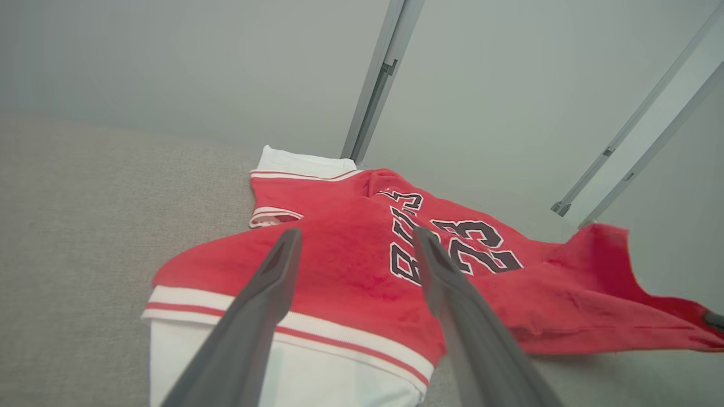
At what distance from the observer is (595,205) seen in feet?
3.371

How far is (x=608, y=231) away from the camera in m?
0.260

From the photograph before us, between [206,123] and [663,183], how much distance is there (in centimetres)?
131.2

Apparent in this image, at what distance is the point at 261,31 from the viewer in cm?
48.4

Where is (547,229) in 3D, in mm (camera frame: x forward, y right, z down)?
(474, 320, 22)

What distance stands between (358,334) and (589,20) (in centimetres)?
96.2

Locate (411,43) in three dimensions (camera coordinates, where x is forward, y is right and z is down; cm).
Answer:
(59.6, 10.6, -38.0)

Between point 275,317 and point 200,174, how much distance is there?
0.231m

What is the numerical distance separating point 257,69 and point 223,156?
0.986 feet

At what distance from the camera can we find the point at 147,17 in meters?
0.416

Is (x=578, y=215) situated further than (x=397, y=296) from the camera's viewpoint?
Yes

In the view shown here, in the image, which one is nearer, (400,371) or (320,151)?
(400,371)

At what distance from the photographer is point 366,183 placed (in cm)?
32.0

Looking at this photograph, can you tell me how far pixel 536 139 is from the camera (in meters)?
0.872

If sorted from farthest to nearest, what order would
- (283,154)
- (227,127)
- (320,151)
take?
(320,151) → (227,127) → (283,154)

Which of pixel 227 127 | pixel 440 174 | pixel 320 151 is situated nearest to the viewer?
pixel 227 127

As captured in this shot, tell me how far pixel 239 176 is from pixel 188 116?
1.182 feet

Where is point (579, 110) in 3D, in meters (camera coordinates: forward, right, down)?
(0.847, 0.680, -0.336)

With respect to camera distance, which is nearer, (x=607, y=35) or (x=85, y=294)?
(x=85, y=294)

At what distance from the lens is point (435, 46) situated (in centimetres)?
61.4

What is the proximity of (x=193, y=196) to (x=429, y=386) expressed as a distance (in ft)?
0.743

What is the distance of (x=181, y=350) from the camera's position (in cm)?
12.9

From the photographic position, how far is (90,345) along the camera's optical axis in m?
0.124
